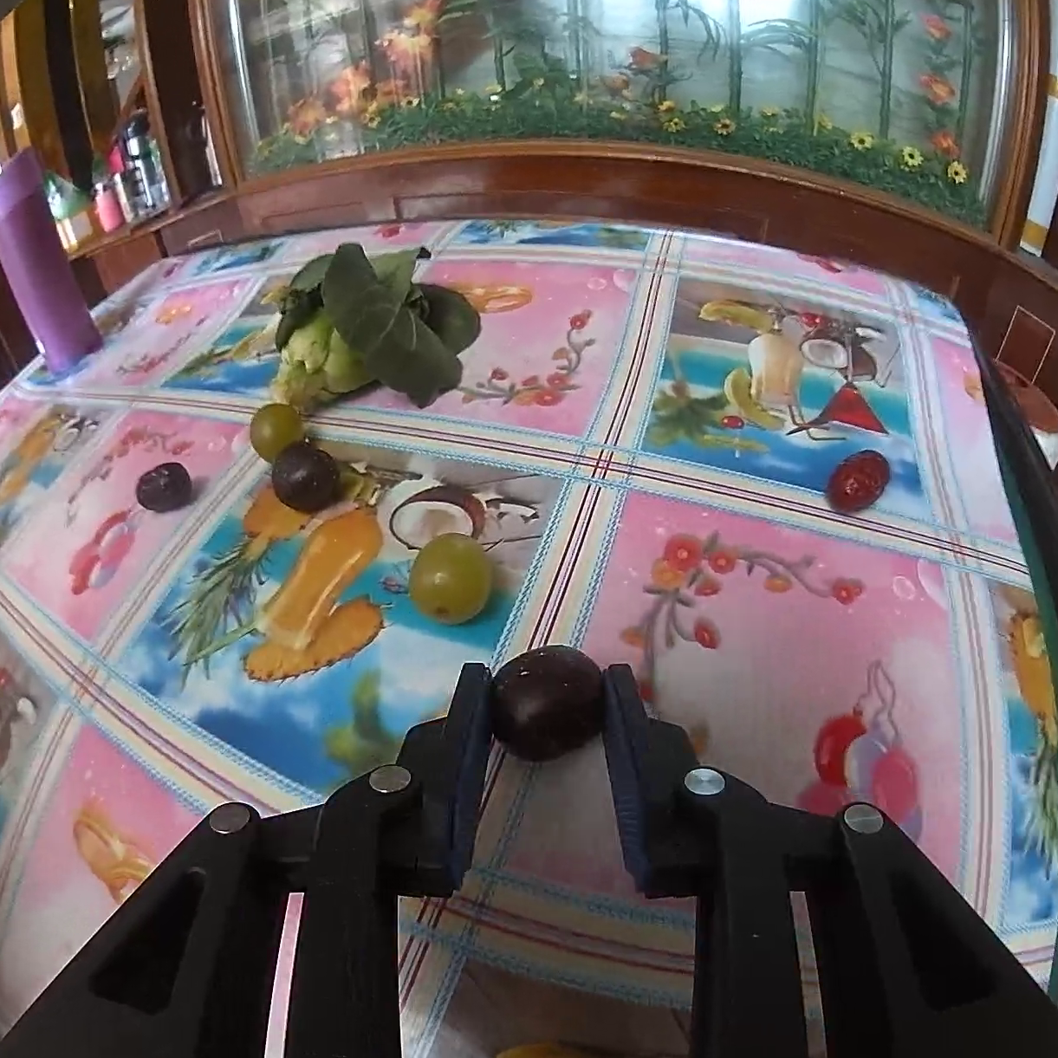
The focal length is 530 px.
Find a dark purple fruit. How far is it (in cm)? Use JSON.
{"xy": [547, 710], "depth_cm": 11.3}
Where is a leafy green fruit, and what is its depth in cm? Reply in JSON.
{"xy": [363, 332], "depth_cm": 19.7}
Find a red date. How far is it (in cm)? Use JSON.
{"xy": [857, 481], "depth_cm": 16.5}
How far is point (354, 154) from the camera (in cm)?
93.1
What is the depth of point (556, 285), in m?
0.263
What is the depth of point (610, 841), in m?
0.111
